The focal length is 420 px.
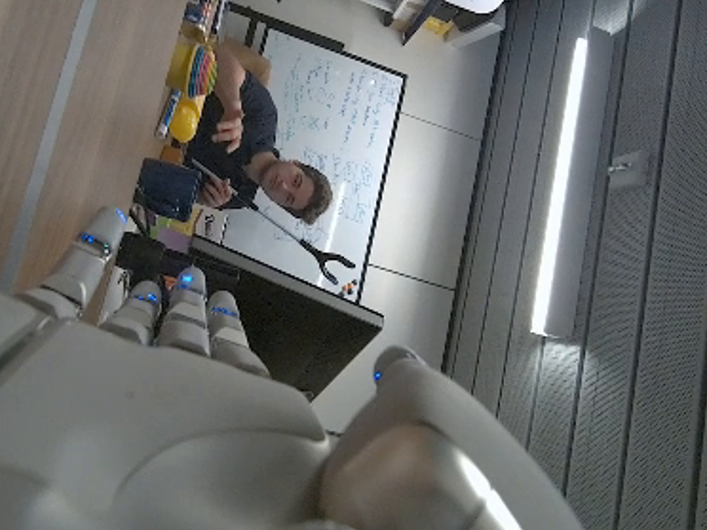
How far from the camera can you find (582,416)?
5.798 ft

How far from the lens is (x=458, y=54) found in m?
2.76

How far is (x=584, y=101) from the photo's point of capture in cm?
198.9

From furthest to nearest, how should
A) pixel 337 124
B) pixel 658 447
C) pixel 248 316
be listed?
pixel 337 124 > pixel 658 447 > pixel 248 316

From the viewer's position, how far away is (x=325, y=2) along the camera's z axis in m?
2.46

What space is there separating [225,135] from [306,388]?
1.989ft

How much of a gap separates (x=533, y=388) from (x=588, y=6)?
170.0cm

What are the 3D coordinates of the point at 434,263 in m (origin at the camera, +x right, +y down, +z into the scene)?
(0.442, -0.014, 2.618)

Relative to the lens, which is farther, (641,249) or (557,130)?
(557,130)

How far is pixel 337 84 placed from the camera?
2.20 metres

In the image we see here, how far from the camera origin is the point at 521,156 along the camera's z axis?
243.4cm

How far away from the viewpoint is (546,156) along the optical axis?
227.4cm

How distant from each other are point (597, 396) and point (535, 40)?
1.80 m

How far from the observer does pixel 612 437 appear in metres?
1.65

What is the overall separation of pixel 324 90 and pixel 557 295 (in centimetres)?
137.5

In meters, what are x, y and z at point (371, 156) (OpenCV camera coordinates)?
(0.074, -0.524, 2.240)

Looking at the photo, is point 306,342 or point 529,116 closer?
point 306,342

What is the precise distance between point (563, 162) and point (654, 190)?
33.8 cm

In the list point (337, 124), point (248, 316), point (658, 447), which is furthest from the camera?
point (337, 124)

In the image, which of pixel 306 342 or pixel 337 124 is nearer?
pixel 306 342

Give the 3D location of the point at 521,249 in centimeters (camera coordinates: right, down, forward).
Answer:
(78.8, -7.3, 226.7)

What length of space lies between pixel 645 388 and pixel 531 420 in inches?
18.95

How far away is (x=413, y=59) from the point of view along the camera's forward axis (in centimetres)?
264.9
